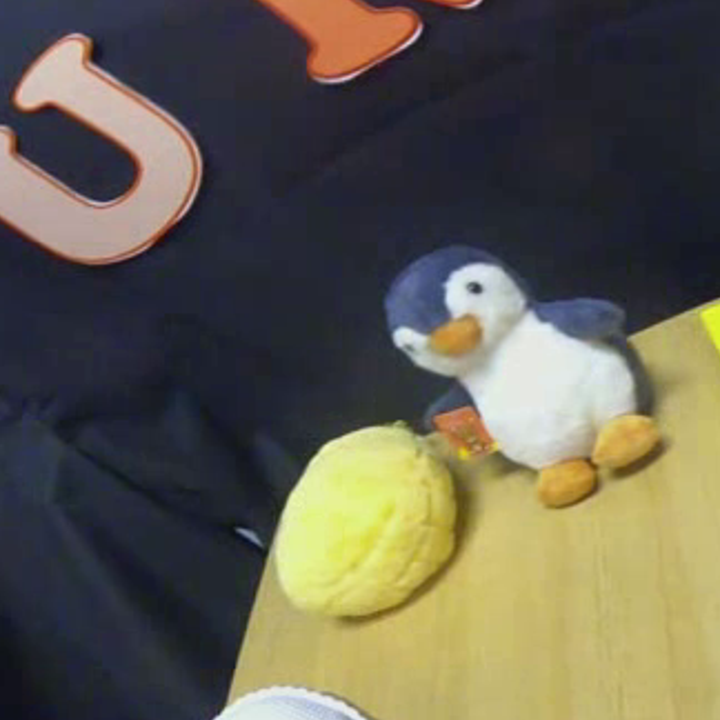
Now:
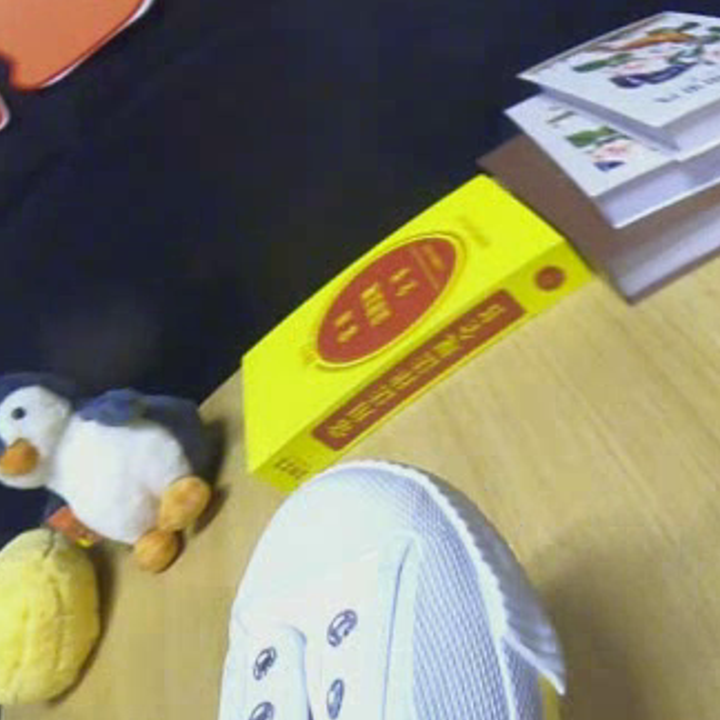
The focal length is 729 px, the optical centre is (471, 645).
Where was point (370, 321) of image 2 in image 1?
out of view
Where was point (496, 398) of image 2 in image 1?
out of view
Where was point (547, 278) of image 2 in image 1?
out of view
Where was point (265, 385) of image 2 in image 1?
out of view
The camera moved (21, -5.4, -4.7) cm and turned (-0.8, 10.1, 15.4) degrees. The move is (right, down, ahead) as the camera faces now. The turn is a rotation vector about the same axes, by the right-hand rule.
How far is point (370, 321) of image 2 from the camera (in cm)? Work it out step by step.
Match in image 1: out of view, so can't triangulate
Depth by eye ≈ 46.0 cm
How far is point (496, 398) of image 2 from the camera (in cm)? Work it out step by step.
Match in image 1: out of view, so can't triangulate
Depth by eye ≈ 41.3 cm
